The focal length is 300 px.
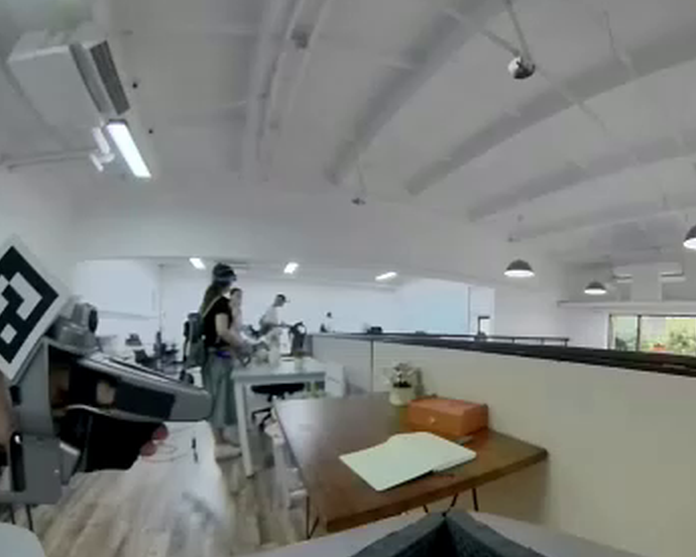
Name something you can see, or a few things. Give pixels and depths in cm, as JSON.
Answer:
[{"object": "notebook", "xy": [406, 461], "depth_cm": 60.9}]

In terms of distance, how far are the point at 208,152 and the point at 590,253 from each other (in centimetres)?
666.0

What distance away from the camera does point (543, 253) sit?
216.59 inches

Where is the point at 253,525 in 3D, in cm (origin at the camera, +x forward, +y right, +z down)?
(137.6, -62.5, 129.5)

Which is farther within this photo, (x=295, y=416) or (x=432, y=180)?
(x=432, y=180)

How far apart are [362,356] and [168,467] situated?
1.903m

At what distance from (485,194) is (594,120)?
2347 millimetres

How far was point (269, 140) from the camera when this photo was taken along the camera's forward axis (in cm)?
413.5

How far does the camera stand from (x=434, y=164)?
4.532m

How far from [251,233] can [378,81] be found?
2899 mm

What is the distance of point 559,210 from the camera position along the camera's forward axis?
4453mm

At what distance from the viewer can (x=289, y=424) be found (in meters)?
0.982

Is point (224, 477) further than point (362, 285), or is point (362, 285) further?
point (362, 285)

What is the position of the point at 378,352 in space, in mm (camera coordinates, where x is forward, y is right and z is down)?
(1706, 162, 413)

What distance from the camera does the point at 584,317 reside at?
473.1 centimetres

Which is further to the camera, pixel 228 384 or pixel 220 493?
pixel 228 384

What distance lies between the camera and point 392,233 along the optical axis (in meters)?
5.450

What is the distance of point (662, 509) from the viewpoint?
27.4cm
